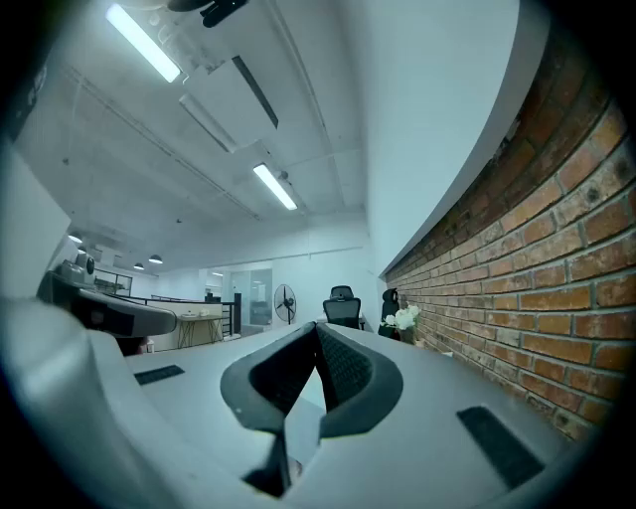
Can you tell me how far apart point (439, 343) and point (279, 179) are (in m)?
2.62

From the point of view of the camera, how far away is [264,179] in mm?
2121

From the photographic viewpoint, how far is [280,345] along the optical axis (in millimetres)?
67

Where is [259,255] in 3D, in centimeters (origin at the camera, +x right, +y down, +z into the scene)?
(-158.6, 12.9, 393.6)

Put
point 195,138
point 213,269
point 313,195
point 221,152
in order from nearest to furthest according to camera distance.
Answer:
point 195,138 → point 221,152 → point 313,195 → point 213,269

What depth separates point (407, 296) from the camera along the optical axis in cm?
143.1

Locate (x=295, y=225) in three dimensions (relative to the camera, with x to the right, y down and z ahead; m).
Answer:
(-0.591, -0.690, 3.897)

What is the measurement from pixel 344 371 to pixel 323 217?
148.38 inches

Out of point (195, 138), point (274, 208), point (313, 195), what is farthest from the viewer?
point (274, 208)

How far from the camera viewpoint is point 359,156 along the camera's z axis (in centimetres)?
207.1

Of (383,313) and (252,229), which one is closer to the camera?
(383,313)

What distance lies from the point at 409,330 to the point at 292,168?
289.0 cm

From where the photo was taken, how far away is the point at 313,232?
368.8cm

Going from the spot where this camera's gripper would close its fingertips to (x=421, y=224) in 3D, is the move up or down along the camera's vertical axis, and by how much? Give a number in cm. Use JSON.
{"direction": "up", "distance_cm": 18.8}

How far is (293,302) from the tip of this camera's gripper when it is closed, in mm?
3110

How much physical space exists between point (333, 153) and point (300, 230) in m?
2.16

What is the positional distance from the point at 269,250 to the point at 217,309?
1.98 m

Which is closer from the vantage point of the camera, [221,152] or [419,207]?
[419,207]

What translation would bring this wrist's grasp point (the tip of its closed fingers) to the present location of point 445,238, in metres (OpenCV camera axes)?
(0.677, -0.122, 0.541)

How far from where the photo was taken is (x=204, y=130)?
4.868 feet

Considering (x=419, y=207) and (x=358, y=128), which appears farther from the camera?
(x=358, y=128)

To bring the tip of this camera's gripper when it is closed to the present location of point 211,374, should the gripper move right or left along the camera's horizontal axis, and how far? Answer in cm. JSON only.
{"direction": "left", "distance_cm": 3.5}

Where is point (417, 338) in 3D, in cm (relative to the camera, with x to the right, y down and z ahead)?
(90.9, 79.6, 110.6)

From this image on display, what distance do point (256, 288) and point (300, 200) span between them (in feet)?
8.45

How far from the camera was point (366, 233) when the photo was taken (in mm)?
3278

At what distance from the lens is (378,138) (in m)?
1.03

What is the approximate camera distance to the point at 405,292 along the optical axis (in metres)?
1.49
